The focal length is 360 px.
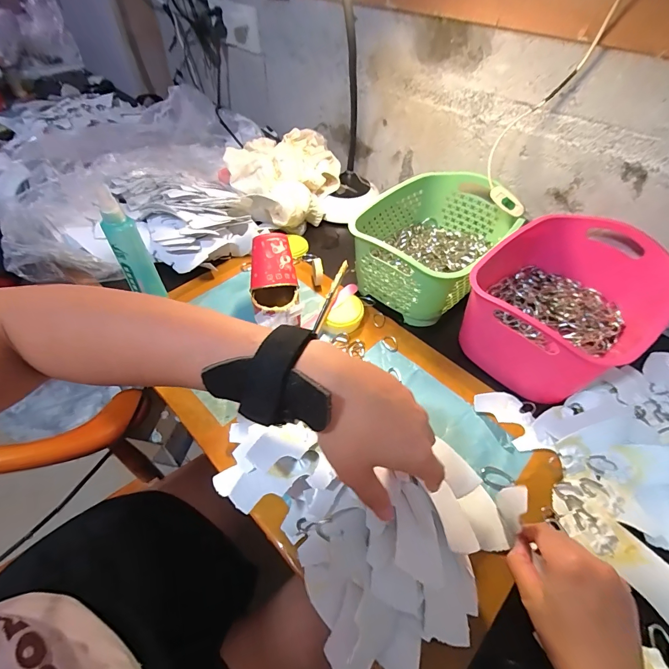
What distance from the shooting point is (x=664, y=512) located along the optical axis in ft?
1.27

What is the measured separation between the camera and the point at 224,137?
2.755 feet

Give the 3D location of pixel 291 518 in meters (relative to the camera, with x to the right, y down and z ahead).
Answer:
(-0.043, 0.181, 0.360)

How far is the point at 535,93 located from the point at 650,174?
180mm

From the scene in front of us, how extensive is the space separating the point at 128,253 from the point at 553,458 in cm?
55.7

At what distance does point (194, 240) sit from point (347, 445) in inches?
19.25

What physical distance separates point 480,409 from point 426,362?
95 mm

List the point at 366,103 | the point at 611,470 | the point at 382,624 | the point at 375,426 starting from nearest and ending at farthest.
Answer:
the point at 375,426 → the point at 382,624 → the point at 611,470 → the point at 366,103

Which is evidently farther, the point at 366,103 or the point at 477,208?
the point at 366,103

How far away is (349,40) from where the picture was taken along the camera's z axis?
0.47m

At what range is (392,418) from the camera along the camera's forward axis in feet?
0.77

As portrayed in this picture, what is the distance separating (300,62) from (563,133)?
543 millimetres

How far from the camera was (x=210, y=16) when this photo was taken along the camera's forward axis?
2.396 feet

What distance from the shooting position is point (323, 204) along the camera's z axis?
738 mm

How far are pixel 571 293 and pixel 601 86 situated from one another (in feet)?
0.88

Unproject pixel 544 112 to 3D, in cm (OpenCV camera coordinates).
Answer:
(28.8, -30.7, 50.3)

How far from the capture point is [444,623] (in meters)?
0.31

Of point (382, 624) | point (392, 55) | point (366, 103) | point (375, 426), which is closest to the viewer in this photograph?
point (375, 426)

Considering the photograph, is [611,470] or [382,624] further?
[611,470]

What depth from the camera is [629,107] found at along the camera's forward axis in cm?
44.7

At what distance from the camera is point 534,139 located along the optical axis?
1.754ft

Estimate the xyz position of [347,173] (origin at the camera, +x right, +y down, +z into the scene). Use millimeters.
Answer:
(24, -340, 754)
